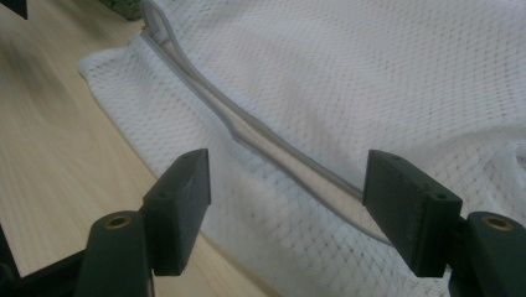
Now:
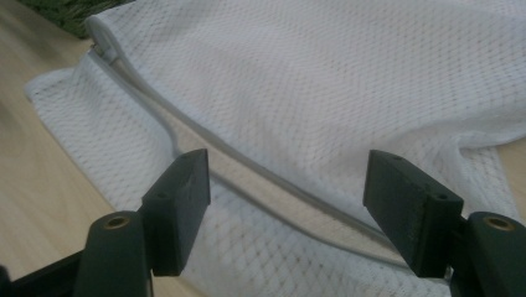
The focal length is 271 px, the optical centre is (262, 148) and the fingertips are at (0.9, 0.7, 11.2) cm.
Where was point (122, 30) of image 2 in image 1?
[174, 13]
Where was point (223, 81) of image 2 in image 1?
[271, 71]
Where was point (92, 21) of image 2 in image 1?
[147, 3]
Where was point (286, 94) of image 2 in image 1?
[335, 89]
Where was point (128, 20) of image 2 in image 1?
[179, 4]
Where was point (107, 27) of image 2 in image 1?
[161, 10]
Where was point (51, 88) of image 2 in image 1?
[103, 66]
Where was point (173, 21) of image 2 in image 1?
[220, 9]
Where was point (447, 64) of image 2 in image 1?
[503, 70]
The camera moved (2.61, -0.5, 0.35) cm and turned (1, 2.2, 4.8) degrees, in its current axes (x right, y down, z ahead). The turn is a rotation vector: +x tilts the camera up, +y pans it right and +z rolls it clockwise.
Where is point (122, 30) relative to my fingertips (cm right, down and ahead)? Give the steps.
Match in image 1: (174, 13)
Lens distortion: small
With the camera's turn undone = (174, 13) rotated by (-1, -2.2, -4.8) degrees = (152, 25)
Parallax in x = 152 − 122 = 30 px
Pixels from centre = 152 − 262 = -110 px
Depth = (focal length × move right − pixels from centre × move ahead) ÷ parallax = (271 × 2.61 − (-110) × 0.35) ÷ 30 = (707.31 − (-38.5)) ÷ 30 = 745.81 ÷ 30 = 24.9 cm
Right of the camera ≈ -13.0 cm
Down from the camera ≈ -11.0 cm
Offset = (right, down, depth) − fingertips = (-13.0, -11.0, 24.9) − (0.9, 0.7, 11.2) = (-13.9, -11.7, 13.7) cm
Between the fingers? no
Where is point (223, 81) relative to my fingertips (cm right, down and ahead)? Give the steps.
Match in image 1: (271, 71)
Lens distortion: small
With the camera's turn undone = (271, 71) rotated by (-1, -2.2, -4.8) degrees = (254, 76)
Parallax in x = 254 − 223 = 31 px
Pixels from centre = 254 − 262 = -8 px
Depth = (focal length × move right − pixels from centre × move ahead) ÷ parallax = (271 × 2.61 − (-8) × 0.35) ÷ 31 = (707.31 − (-2.8)) ÷ 31 = 710.11 ÷ 31 = 22.9 cm
Right of the camera = (x − centre x) × depth ÷ focal length = (223 − 262) × 22.9 ÷ 271 = -3.3 cm
Down from the camera = (y − centre y) × depth ÷ focal length = (81 − 148) × 22.9 ÷ 271 = -5.7 cm
Offset = (right, down, depth) − fingertips = (-3.3, -5.7, 22.9) − (0.9, 0.7, 11.2) = (-4.2, -6.4, 11.7) cm
Between the fingers? no
